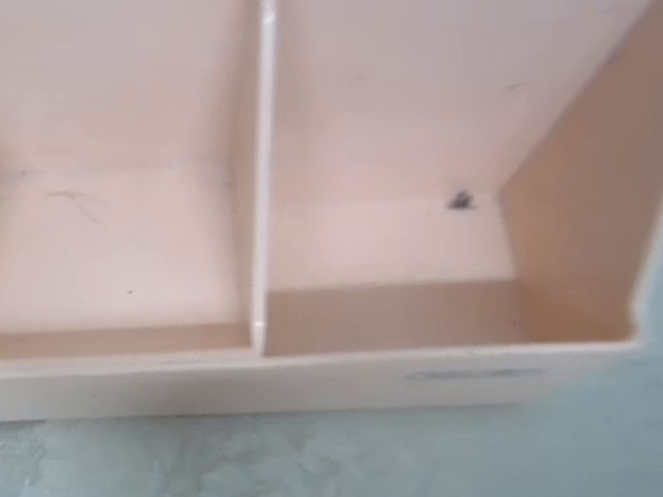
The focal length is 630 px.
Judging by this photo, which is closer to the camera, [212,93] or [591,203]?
[212,93]

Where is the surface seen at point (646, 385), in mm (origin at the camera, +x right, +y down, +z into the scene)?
(85, 39, 214)

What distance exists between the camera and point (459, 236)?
8.46 inches

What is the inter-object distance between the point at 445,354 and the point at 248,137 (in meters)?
0.063

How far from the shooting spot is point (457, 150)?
7.83 inches

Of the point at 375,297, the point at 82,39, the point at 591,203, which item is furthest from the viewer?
the point at 375,297

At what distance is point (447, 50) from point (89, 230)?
0.303 feet

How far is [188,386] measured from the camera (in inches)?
5.96

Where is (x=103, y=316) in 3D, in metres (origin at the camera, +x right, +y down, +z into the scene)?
(-0.058, 0.015, 0.155)

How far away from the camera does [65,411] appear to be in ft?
0.520

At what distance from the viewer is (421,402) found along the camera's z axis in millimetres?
184

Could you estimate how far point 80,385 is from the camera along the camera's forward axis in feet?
0.460

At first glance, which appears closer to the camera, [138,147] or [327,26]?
[327,26]

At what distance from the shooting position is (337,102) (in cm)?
16.9

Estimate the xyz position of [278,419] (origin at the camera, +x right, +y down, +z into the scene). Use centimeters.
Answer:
(-1.5, 4.6, 18.6)

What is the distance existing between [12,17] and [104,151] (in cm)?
4.5

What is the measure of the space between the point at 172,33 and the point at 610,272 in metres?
0.111

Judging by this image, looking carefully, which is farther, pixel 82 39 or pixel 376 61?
pixel 376 61

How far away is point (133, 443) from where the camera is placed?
17.3 centimetres

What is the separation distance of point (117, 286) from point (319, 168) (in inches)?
2.59

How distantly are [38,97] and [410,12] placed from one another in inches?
3.21

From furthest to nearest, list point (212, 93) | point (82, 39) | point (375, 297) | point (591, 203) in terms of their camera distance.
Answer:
point (375, 297), point (591, 203), point (212, 93), point (82, 39)

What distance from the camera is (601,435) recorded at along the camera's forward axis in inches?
8.05
